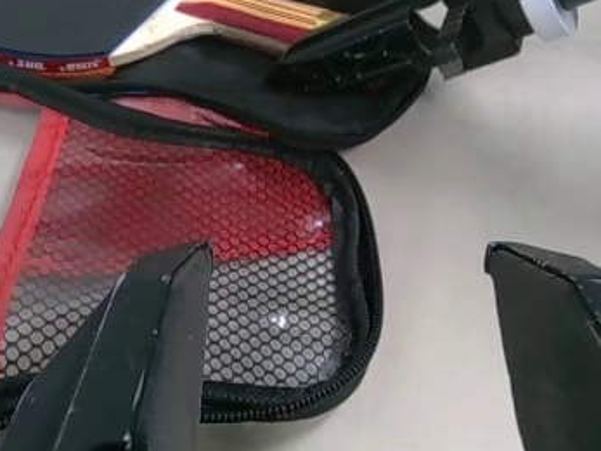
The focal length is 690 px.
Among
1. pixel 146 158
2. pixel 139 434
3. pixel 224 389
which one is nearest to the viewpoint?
pixel 139 434

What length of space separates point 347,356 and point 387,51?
12.4 cm

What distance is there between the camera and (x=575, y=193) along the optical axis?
0.282 m

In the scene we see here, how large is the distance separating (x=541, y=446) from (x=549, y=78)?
0.282 m

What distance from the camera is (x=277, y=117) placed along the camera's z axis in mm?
278

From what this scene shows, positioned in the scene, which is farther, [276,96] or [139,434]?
[276,96]

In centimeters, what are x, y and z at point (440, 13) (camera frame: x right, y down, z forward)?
(5.7, -8.6, 27.4)

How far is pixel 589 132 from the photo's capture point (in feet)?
1.007

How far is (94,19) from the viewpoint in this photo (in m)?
0.303

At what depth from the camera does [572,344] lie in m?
0.076

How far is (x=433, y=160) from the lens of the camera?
29.1cm

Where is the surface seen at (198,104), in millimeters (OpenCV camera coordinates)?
(-42, -49, 278)

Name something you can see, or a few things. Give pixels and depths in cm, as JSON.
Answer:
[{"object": "table", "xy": [574, 134], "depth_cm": 30.6}]

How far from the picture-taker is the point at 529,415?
0.294ft

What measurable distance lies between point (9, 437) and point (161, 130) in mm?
214

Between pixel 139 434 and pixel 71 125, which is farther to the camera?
pixel 71 125

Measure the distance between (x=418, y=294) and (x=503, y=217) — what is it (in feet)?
0.178

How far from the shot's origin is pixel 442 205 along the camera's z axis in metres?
0.275
